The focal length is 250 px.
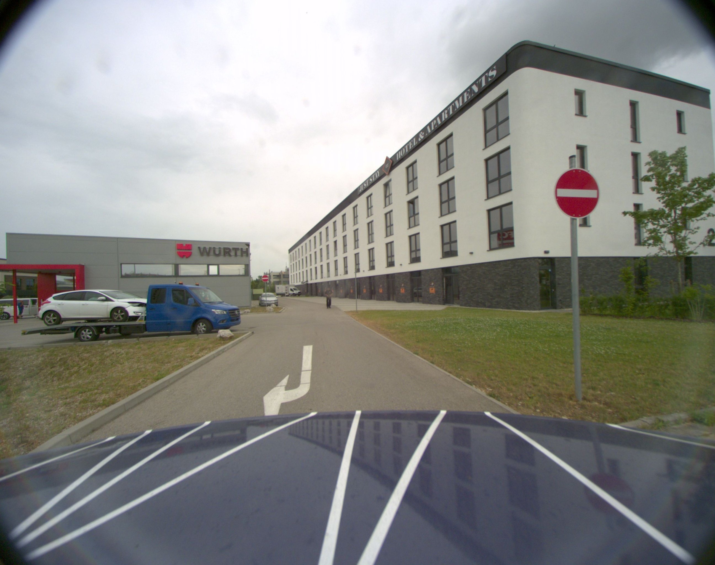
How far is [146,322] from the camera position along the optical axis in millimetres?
11340

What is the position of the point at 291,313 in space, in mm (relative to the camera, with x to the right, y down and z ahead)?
(-5133, 2120, 19027)

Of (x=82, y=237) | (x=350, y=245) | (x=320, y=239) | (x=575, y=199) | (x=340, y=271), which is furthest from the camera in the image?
(x=320, y=239)

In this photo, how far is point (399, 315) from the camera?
48.4 ft

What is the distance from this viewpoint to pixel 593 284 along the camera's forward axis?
14445 mm

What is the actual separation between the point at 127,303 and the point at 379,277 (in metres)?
21.4

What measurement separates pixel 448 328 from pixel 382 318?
4775mm

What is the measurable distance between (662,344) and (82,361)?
53.7ft

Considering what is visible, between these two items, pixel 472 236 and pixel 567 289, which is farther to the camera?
pixel 472 236

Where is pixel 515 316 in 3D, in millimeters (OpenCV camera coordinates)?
(7682, 1521, 12289)

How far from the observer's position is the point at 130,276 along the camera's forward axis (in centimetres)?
2155

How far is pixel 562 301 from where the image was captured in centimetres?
1374

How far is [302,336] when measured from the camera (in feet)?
31.6

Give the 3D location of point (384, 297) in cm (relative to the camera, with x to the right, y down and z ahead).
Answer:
(281, 133, 2712)

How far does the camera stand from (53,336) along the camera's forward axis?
35.2 ft

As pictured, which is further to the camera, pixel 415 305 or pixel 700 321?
pixel 415 305

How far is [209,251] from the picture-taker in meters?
23.8

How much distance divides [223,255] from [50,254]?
1189cm

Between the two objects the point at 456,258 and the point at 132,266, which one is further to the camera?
the point at 132,266

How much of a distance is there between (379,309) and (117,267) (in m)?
22.2

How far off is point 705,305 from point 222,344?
15759 millimetres

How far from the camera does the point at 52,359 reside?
845cm

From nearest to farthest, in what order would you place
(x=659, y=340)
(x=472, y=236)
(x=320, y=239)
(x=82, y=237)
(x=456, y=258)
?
(x=659, y=340) < (x=472, y=236) < (x=456, y=258) < (x=82, y=237) < (x=320, y=239)
